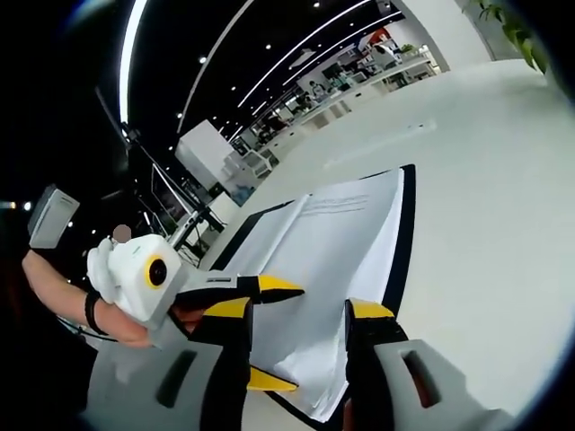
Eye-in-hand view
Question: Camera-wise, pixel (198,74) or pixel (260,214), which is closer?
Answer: pixel (260,214)

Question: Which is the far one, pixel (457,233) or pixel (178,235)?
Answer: pixel (178,235)

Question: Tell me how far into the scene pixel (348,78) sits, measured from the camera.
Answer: 2.449 m

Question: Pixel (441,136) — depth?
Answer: 0.220 m

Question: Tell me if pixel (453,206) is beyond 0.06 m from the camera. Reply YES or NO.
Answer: YES

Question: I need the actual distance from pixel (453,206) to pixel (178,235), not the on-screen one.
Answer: 0.707 m

